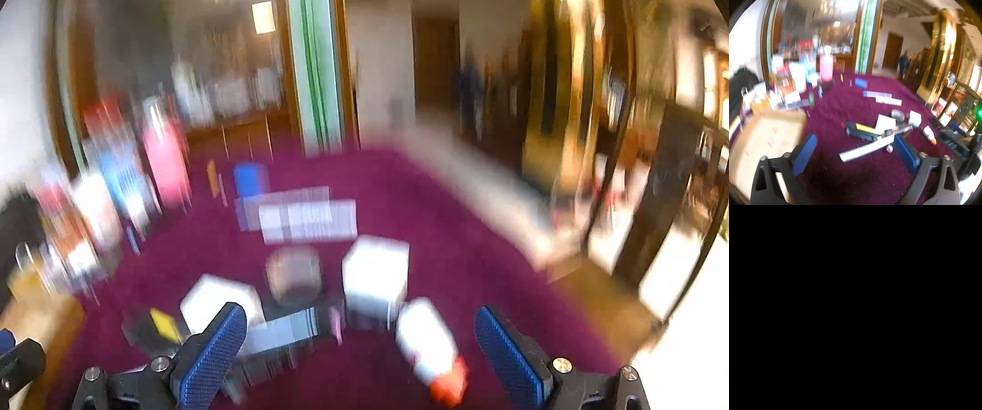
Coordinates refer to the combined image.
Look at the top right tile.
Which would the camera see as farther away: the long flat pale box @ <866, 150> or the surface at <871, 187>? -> The long flat pale box @ <866, 150>.
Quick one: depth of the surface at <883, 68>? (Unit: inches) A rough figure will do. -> Around 176 inches.
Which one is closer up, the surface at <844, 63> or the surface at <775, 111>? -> The surface at <775, 111>.
